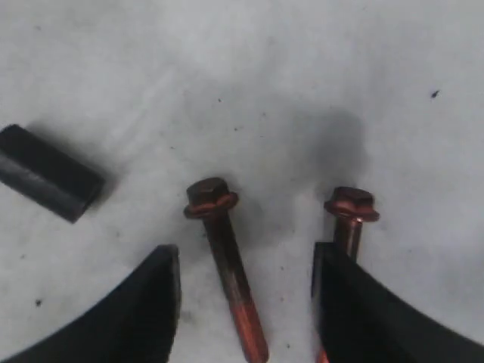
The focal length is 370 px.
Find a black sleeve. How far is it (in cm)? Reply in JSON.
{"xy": [46, 184], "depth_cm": 12.3}
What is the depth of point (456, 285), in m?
0.173
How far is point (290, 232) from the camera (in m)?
0.157
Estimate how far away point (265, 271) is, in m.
0.156
